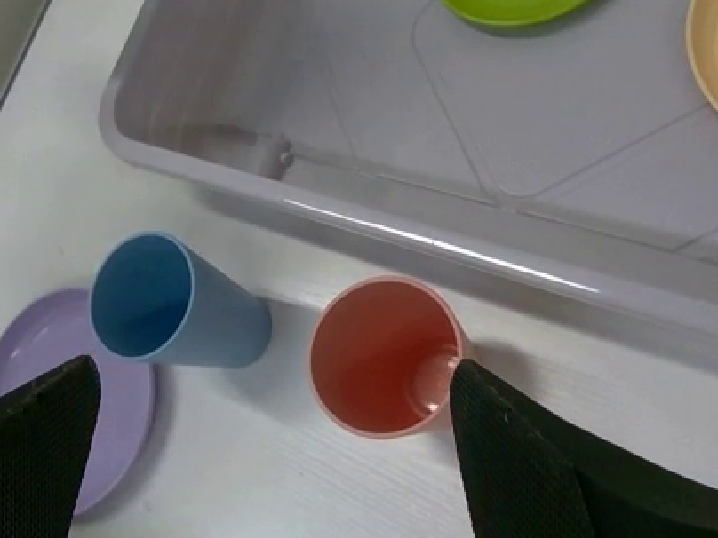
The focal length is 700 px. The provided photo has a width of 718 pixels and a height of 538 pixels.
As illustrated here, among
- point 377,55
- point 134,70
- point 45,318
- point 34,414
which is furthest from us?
point 45,318

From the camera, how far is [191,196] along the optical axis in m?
0.610

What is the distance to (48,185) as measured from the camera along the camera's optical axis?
686 millimetres

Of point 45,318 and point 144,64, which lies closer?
point 144,64

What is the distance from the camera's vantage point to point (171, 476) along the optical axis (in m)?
0.543

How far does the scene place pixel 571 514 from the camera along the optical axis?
3.30 inches

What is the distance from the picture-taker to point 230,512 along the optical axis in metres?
0.517

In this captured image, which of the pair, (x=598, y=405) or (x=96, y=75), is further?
(x=96, y=75)

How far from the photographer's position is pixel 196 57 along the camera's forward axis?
0.576 metres

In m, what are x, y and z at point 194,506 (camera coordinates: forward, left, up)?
(0.530, 0.128, -0.185)

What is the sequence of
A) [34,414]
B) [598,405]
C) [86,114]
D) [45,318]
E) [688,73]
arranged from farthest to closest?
[86,114]
[45,318]
[688,73]
[598,405]
[34,414]

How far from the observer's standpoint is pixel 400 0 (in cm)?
57.7

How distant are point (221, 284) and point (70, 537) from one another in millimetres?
280

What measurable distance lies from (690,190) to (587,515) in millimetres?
424

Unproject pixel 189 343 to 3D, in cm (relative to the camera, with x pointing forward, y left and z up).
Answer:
(44.0, 10.9, -4.8)

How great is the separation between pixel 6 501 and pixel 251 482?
17.32 inches

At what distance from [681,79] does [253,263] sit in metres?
0.334

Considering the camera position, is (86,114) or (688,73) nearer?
(688,73)

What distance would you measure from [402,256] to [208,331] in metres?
0.155

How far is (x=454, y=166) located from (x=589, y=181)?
0.311ft

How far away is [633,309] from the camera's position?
348 mm

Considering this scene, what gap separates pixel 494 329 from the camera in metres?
0.481

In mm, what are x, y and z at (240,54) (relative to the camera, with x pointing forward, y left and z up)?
(612, 105, 190)
